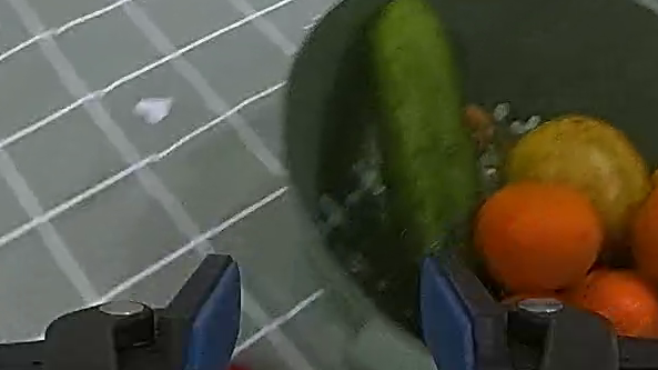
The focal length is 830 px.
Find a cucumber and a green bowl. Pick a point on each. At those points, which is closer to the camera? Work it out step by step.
Cucumber: pixel (425, 142), depth ≈ 30.2 cm
Green bowl: pixel (548, 42), depth ≈ 36.3 cm
Compare the depths: 30.2 < 36.3
Closer to the camera: cucumber
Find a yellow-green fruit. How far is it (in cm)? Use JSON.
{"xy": [579, 153], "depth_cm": 30.8}
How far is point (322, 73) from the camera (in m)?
0.318
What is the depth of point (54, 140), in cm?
35.6
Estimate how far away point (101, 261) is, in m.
0.319
